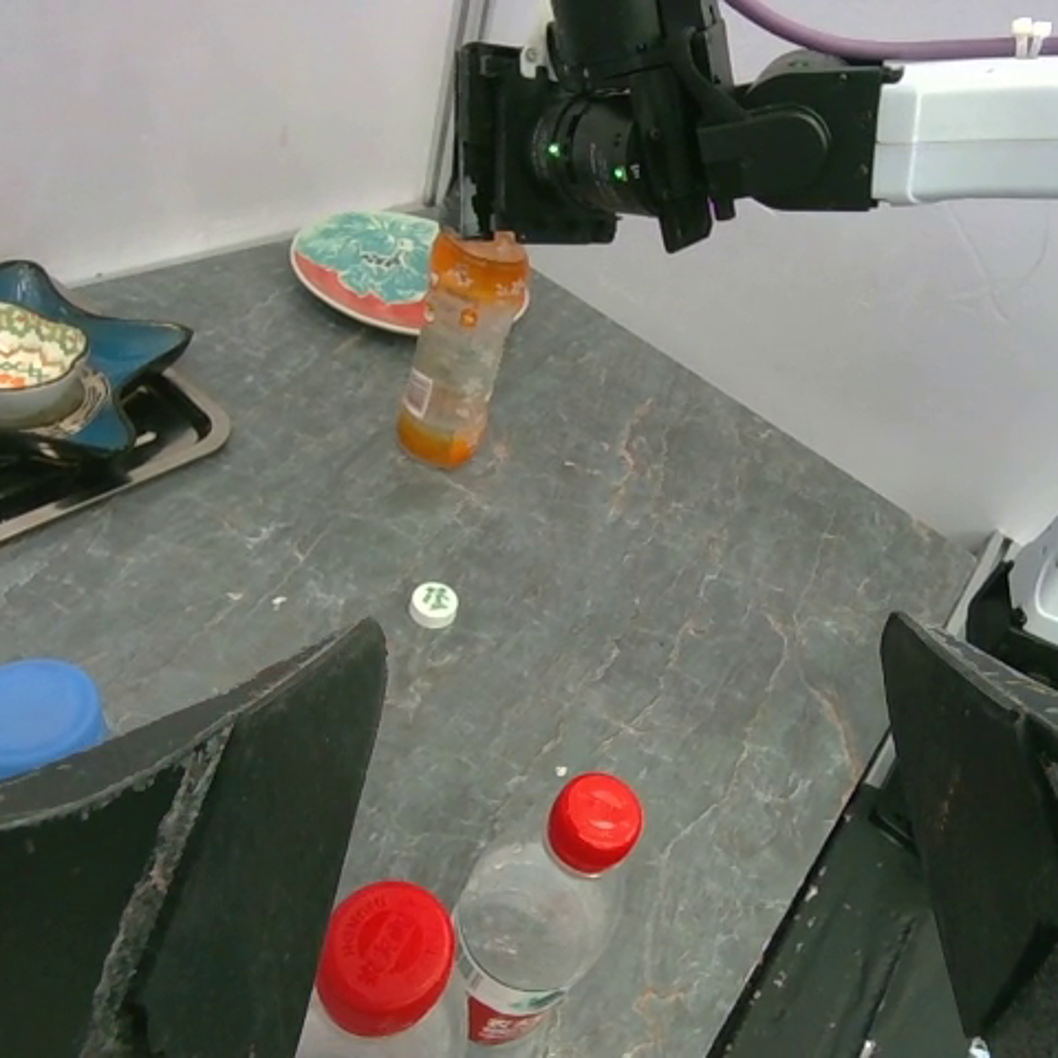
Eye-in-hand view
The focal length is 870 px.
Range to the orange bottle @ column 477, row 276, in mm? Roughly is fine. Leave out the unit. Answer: 553
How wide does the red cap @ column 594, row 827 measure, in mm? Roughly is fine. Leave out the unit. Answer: 30
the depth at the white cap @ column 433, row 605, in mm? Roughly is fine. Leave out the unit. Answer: 555
